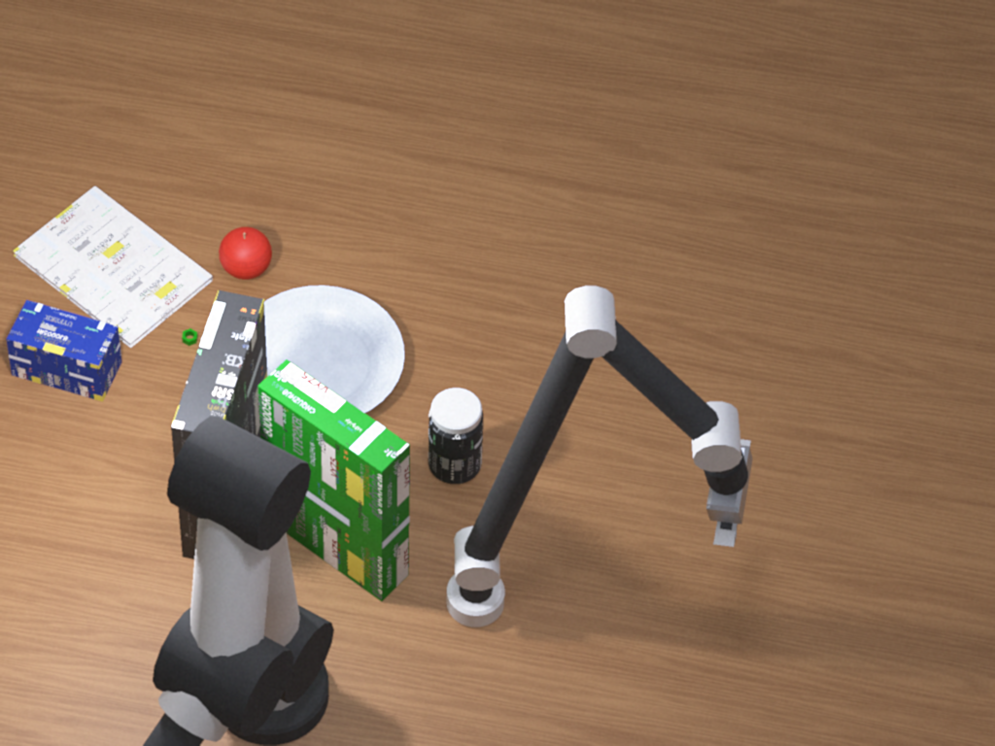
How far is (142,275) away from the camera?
4.583 metres

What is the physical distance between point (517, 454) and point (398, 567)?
0.343m

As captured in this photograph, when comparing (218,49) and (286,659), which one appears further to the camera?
(218,49)

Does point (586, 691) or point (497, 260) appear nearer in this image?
point (586, 691)

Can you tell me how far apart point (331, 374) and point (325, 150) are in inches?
15.04

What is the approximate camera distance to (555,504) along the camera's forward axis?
14.439 feet

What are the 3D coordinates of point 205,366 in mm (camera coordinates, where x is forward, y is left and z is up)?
(4157, 353, 8)

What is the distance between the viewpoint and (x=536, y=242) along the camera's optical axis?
4646 mm

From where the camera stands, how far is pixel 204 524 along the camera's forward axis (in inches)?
148.53

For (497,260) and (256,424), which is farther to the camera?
(497,260)

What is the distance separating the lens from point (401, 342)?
4.513 metres

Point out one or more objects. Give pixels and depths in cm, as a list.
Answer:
- jar (455,436): 432.4 cm

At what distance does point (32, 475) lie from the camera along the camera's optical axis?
4405 mm

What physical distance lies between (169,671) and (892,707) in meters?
0.950

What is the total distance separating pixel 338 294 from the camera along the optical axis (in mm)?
4560

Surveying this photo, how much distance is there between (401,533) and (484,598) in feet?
0.442

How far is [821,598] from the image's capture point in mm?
4329

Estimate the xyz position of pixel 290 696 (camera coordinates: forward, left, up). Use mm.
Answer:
(4093, 247, -385)
